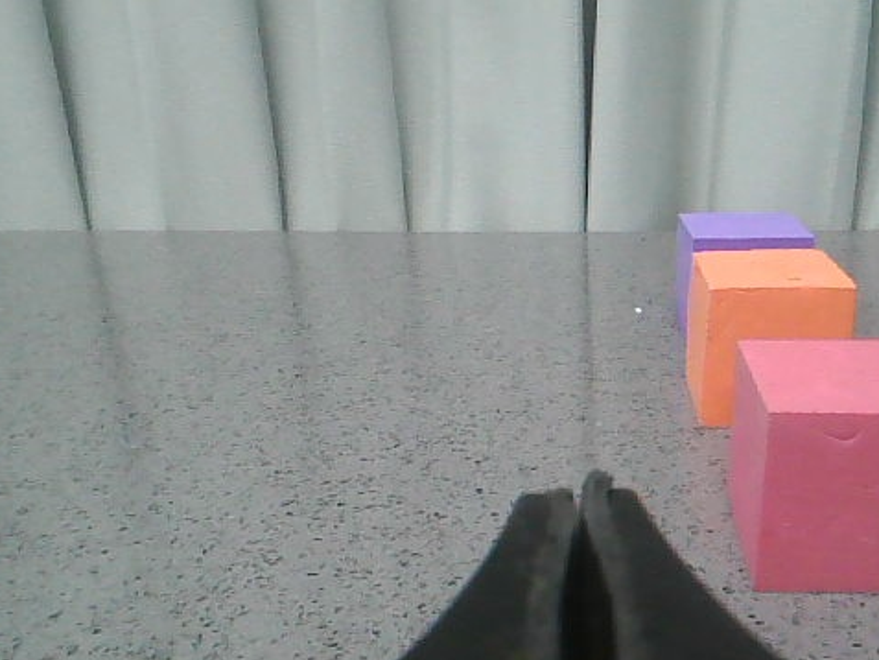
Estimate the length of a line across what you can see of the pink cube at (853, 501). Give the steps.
Physical size: about 8.1 cm
Edge pixels: (852, 590), (855, 339)
Size in pixels = sqrt((855 - 852)^2 + (590 - 339)^2) = 251 px
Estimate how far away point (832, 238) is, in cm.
69.5
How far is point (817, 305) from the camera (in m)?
0.361
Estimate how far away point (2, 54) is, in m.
0.664
